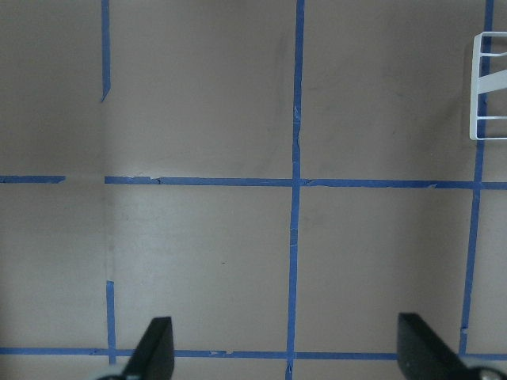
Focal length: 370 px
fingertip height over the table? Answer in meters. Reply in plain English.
The tips are 0.328 metres up.
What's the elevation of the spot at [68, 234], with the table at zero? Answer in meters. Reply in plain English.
It's 0.000 metres up.
